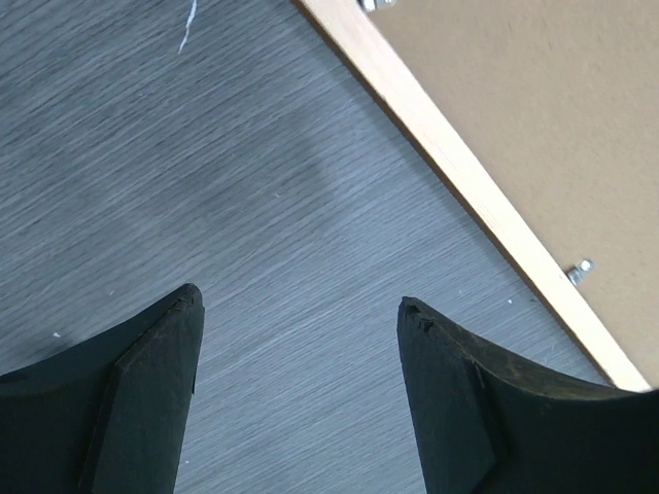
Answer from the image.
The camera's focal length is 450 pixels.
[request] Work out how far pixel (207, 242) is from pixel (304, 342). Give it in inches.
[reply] 3 in
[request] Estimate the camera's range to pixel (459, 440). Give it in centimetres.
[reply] It's roughly 9 cm from the lens.
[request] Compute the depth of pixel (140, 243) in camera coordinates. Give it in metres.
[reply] Around 0.20 m.
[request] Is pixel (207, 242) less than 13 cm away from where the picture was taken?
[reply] No
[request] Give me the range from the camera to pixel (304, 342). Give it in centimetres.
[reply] Pixel (304, 342) sits about 24 cm away.
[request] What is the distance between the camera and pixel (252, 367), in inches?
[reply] 9 in, roughly.
